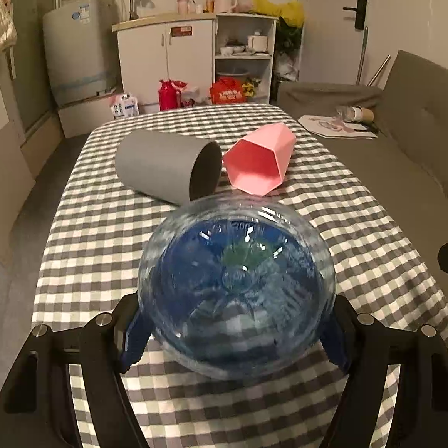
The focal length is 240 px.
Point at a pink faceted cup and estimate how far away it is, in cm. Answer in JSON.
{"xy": [262, 162], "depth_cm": 25.7}
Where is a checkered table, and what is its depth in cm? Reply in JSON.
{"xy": [96, 232], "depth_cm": 21.7}
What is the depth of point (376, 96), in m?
0.943
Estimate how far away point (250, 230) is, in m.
0.094
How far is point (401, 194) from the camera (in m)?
0.611
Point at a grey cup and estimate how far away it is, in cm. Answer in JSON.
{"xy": [162, 166], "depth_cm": 20.8}
